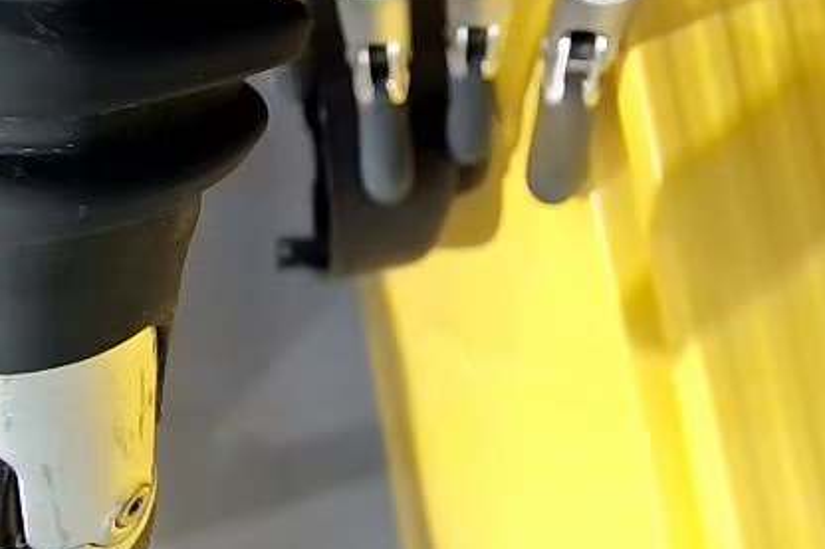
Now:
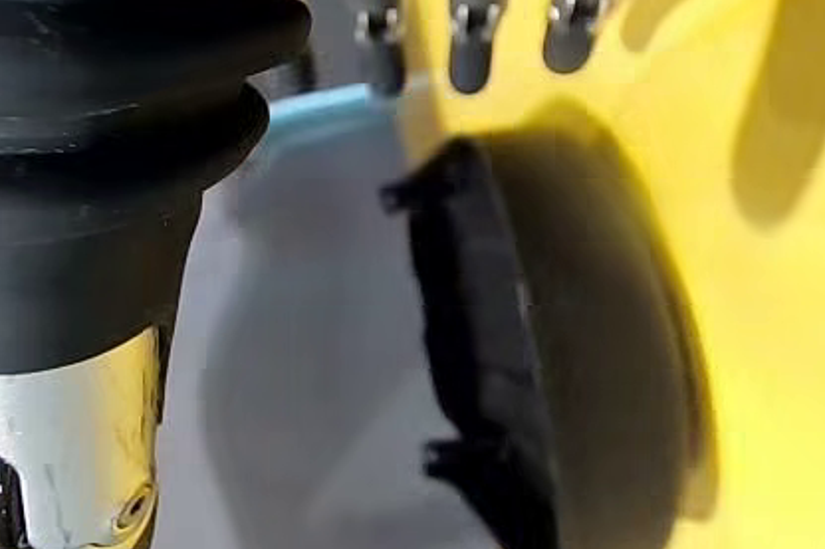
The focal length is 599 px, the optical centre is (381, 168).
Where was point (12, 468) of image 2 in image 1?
on the gripper
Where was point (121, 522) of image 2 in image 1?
on the gripper
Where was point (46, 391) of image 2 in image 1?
on the gripper
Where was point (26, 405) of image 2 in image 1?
on the gripper
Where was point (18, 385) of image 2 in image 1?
on the gripper
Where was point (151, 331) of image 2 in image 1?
on the gripper
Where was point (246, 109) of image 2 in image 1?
on the gripper
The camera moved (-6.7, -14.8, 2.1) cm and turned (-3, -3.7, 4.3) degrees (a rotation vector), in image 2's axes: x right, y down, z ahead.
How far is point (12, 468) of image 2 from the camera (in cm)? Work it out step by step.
In image 1: it moves with the camera, so can't triangulate
Depth by eye ≈ 7.9 cm
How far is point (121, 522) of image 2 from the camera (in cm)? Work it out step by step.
In image 1: it moves with the camera, so can't triangulate
Depth by eye ≈ 9.2 cm
